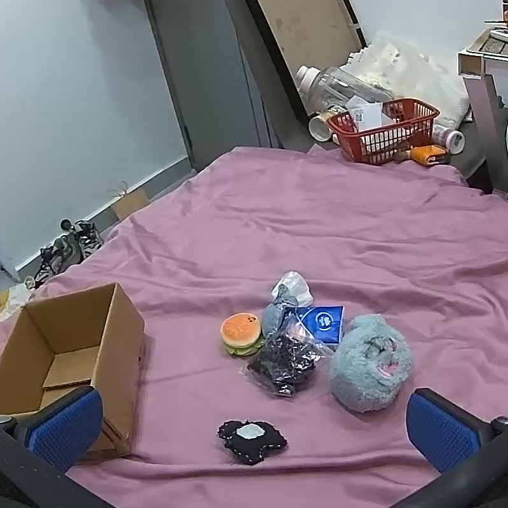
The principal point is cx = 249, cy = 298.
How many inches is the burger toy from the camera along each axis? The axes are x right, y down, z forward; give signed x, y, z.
(-0.5, 2.5, 20.5)
